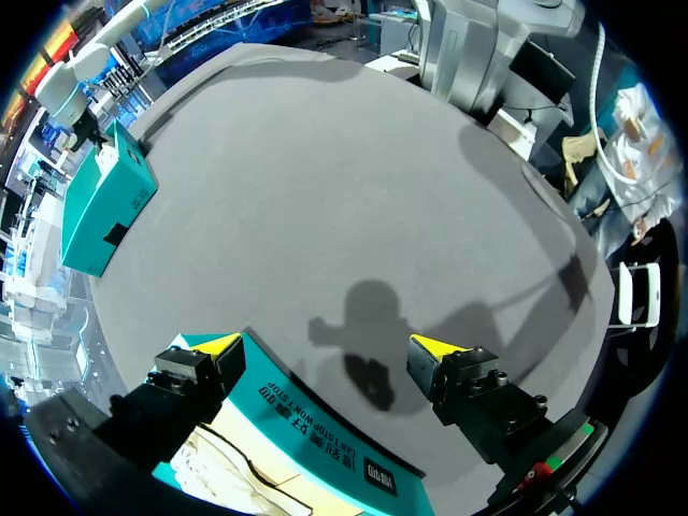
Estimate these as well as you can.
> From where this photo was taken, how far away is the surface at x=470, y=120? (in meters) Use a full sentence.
The camera sees the surface at x=470, y=120 at a depth of 0.375 m.
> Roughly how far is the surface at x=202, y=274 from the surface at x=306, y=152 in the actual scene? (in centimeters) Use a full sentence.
Measured in 3D, the distance from the surface at x=202, y=274 to the surface at x=306, y=152 is 27.5 cm.
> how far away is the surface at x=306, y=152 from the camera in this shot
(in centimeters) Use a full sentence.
The camera sees the surface at x=306, y=152 at a depth of 37.1 cm.
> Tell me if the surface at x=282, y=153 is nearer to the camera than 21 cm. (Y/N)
N.
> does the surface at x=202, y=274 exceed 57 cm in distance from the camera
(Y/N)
N.
